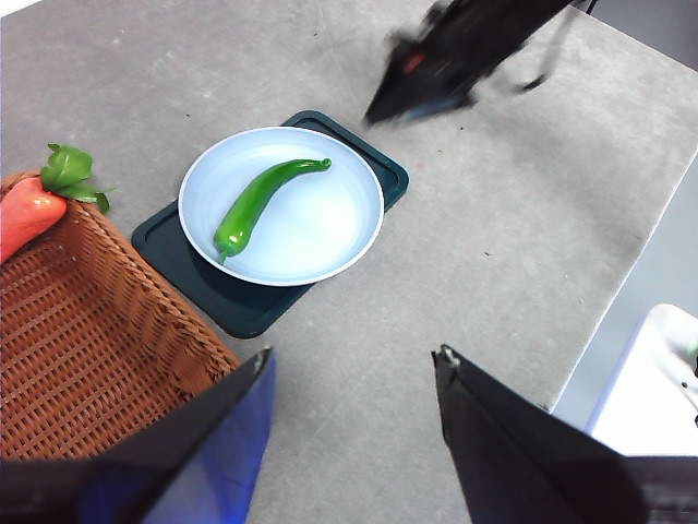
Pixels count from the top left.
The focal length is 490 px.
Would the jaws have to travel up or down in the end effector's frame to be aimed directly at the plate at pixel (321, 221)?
down
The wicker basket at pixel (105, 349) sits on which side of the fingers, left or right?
left
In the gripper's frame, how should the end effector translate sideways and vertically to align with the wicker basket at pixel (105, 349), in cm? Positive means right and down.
-20.7, 13.9
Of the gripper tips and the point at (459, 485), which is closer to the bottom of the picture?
the point at (459, 485)
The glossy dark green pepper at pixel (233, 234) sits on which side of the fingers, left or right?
left
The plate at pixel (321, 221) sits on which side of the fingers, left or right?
left
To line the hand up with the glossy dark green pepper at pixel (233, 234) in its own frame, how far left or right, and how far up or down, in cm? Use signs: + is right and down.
-11.5, 6.6
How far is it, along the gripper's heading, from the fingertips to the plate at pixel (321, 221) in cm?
38.2
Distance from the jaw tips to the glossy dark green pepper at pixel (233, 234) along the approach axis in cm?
32.9
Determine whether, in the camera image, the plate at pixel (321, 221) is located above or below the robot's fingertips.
above
